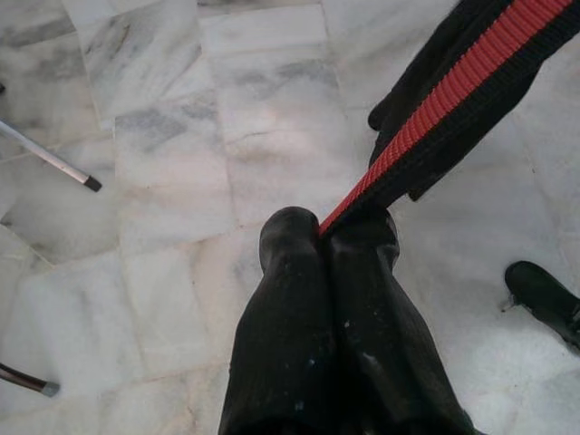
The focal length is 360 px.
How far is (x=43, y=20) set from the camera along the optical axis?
3.203ft

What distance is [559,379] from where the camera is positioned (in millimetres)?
579

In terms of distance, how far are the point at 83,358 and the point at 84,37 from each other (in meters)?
0.790

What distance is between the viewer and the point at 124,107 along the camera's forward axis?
85.4cm

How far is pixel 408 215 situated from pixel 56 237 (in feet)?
2.462

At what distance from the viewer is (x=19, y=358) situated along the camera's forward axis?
75.0 centimetres

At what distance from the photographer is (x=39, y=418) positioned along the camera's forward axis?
28.29 inches

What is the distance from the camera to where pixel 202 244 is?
742mm

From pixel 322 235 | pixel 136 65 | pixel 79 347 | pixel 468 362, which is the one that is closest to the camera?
pixel 322 235

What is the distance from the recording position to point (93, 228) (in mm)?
786

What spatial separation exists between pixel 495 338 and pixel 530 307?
7.6 cm

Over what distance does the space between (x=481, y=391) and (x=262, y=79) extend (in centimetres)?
73.6

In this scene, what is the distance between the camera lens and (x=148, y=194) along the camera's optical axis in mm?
786

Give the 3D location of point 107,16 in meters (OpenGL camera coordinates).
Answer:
(-0.488, 0.533, -0.939)

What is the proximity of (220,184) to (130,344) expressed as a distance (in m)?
0.368

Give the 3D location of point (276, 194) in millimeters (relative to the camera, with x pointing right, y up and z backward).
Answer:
(-34, 53, -743)

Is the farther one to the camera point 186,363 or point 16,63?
point 16,63

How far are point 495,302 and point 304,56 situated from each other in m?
0.628

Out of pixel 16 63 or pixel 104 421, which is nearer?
pixel 104 421

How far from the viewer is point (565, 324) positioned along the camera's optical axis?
1.824 ft

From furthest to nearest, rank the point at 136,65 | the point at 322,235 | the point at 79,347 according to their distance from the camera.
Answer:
1. the point at 136,65
2. the point at 79,347
3. the point at 322,235

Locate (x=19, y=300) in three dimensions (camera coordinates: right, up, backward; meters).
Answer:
(-0.594, -0.172, -0.779)

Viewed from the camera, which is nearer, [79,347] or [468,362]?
[468,362]
